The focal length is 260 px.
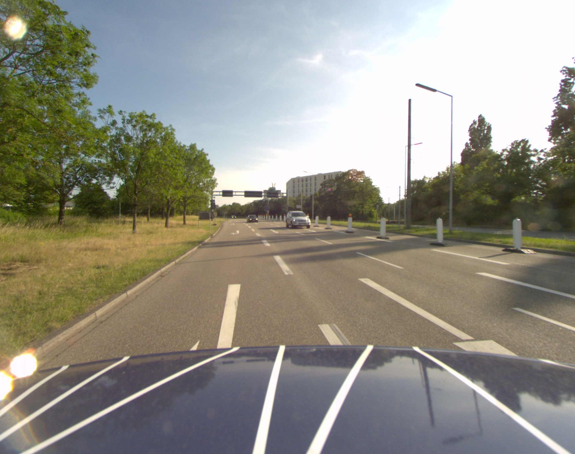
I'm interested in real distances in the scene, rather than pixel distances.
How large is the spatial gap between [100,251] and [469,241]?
17710mm

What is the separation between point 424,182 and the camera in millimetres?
59207

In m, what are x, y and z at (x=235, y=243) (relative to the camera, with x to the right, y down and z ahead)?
(-2.99, 0.93, 14.79)

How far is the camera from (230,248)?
501 inches

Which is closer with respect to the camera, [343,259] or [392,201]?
[343,259]

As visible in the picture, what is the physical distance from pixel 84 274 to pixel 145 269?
1485mm

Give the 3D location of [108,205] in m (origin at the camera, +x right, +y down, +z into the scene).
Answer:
(-34.09, -4.14, 48.57)

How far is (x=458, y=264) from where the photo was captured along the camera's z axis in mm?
8450

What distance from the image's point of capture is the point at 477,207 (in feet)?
123

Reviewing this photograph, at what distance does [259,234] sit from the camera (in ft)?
67.2

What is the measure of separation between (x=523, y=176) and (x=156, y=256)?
143ft

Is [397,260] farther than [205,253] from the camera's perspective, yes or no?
No

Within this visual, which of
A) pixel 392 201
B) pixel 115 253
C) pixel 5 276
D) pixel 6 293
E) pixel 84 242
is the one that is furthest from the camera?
pixel 392 201

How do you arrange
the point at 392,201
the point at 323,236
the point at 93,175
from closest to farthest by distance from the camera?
the point at 323,236, the point at 93,175, the point at 392,201

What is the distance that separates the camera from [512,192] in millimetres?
36810

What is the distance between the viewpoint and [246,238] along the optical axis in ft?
56.7

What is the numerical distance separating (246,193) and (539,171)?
49.0m

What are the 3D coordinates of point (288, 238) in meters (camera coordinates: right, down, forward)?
(0.05, 0.73, 17.14)

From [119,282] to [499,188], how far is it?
4304 centimetres

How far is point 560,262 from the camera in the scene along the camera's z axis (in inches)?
340

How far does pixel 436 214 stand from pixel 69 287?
4886 cm

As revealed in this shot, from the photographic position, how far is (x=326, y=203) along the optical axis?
72400mm

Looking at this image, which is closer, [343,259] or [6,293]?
[6,293]
